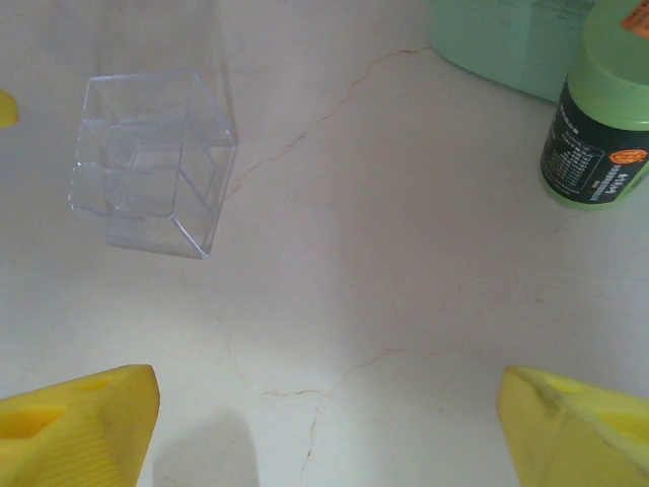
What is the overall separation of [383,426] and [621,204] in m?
0.18

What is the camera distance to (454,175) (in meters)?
0.25

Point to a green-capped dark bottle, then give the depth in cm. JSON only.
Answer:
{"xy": [598, 122], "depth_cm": 15.1}

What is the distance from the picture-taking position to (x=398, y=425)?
0.22 metres

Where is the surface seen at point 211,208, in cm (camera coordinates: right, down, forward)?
(-8.6, -2.7, 30.7)

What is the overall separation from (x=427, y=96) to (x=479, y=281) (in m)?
0.13

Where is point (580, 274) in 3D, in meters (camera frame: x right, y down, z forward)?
(0.138, 0.016, 0.211)

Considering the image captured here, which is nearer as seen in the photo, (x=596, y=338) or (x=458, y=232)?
(x=596, y=338)

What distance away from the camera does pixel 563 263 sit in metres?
0.21

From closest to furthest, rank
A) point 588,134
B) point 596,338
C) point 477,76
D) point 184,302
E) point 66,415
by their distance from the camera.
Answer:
point 66,415 < point 588,134 < point 596,338 < point 477,76 < point 184,302

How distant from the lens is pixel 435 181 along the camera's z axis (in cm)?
25.3

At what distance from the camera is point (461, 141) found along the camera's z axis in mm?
254

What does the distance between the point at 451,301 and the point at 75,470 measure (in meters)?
0.20

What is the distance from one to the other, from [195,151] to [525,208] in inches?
9.83

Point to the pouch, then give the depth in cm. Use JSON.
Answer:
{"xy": [507, 35], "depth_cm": 21.1}

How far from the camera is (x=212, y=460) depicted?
0.25 metres

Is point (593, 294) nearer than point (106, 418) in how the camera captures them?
No

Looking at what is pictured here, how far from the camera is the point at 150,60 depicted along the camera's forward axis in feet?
1.26

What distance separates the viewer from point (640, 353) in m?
0.19
